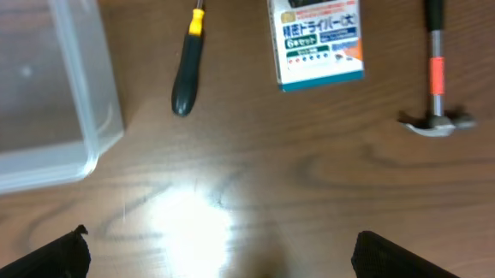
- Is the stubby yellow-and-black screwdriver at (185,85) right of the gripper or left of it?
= left
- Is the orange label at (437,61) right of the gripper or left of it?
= right
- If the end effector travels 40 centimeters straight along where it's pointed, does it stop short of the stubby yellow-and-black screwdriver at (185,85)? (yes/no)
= no
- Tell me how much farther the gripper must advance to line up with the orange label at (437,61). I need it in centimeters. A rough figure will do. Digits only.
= 21
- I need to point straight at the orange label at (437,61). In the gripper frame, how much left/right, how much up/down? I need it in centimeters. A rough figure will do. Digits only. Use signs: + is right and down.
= (21, -4)
